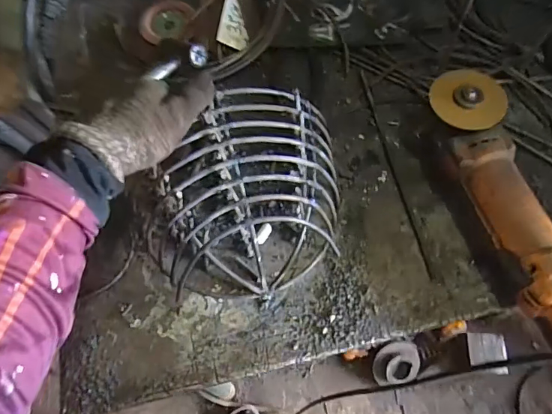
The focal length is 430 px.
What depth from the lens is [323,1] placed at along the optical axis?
0.608 meters

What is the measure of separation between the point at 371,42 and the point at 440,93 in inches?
6.89

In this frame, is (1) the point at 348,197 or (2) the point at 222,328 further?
(1) the point at 348,197

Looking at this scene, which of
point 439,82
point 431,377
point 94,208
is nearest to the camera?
point 94,208

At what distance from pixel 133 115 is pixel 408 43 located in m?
0.401

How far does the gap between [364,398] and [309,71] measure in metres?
0.969

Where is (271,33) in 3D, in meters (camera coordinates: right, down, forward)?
(-0.006, -0.231, 0.573)

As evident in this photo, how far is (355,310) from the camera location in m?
0.438

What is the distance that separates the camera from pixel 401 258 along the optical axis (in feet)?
1.531

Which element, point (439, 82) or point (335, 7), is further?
point (335, 7)

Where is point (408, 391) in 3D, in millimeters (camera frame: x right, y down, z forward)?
(367, 511, 1197)

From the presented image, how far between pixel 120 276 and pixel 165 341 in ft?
0.275

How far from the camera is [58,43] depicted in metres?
0.587

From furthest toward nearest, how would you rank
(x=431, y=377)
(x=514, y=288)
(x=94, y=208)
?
(x=431, y=377), (x=514, y=288), (x=94, y=208)

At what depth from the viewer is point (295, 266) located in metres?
0.463

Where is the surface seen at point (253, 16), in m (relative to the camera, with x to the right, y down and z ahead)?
(-0.031, -0.269, 0.608)

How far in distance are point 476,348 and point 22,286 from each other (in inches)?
46.53

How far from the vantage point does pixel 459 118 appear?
0.446m

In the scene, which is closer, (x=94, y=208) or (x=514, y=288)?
(x=94, y=208)

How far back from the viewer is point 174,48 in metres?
0.574

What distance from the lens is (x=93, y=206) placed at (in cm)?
33.5

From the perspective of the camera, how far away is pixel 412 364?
1.176 m

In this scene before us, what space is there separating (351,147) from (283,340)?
9.78 inches
